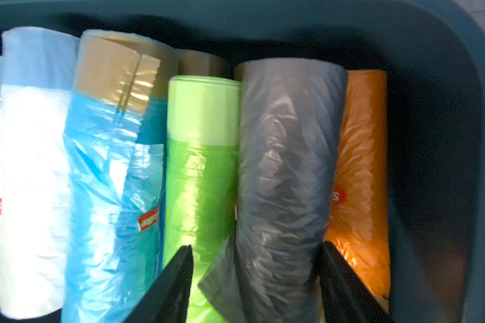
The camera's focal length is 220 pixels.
Prompt: In top-left-origin pixel coordinates, would checking whether the y of the grey roll at (257, 285) is below the y of the orange roll at (358, 220) numerically return true?
Response: no

Prompt: If this photo were rotated a quarter turn counterclockwise, would the orange roll at (358, 220) end up above or below the grey roll at (257, 285)?
Response: above

Prompt: Picture a shutter sliding up over the image from the bottom. Which gets covered first: the orange roll at (358, 220) or the grey roll at (257, 285)?
Response: the grey roll

Prompt: For someone looking through this camera's viewfinder, is the orange roll at (358, 220) on their left or right?
Response: right

